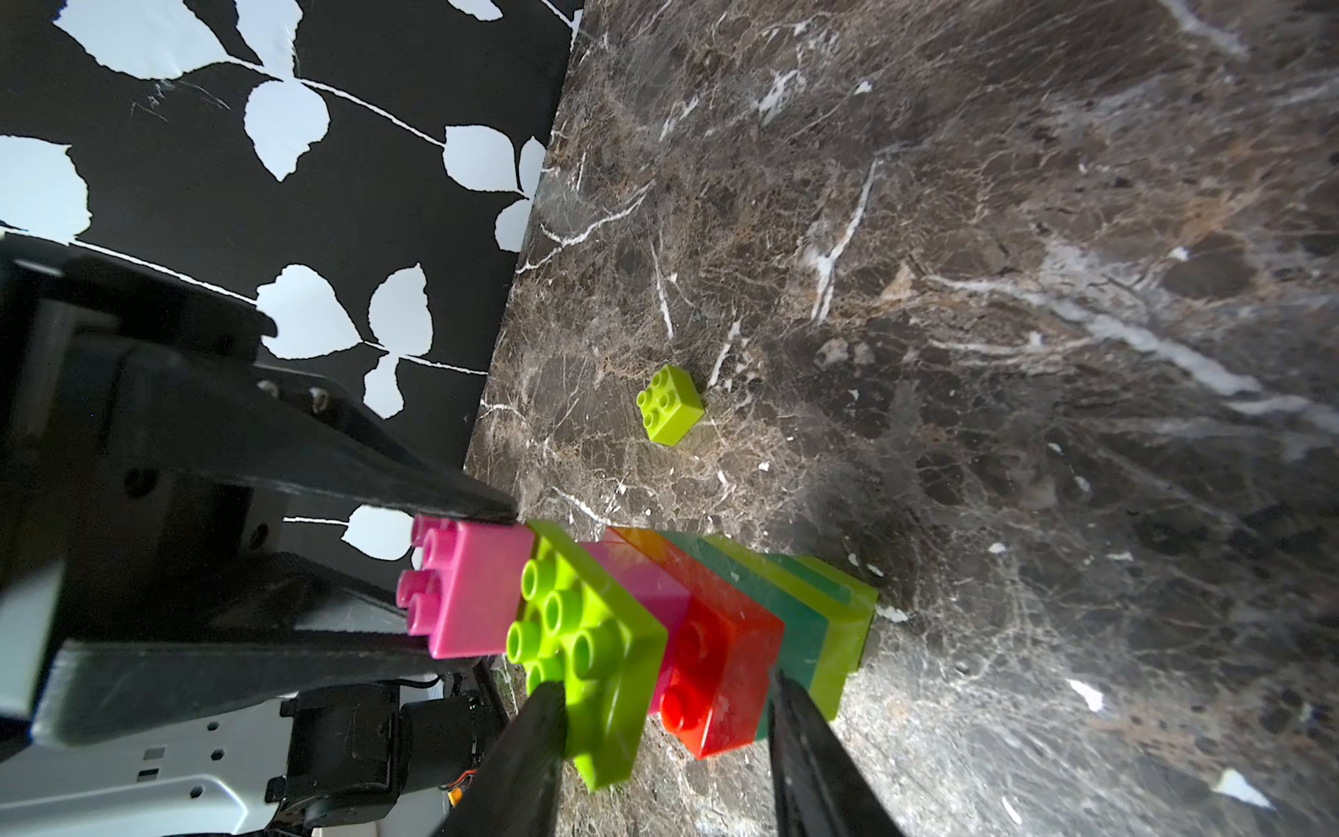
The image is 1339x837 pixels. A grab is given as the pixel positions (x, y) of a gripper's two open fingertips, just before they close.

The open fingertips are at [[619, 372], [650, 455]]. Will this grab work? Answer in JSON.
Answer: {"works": false, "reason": "misses"}

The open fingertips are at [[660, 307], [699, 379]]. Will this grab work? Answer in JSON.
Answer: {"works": false, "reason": "slips"}

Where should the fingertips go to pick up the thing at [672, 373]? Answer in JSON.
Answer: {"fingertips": [[675, 359], [680, 456]]}

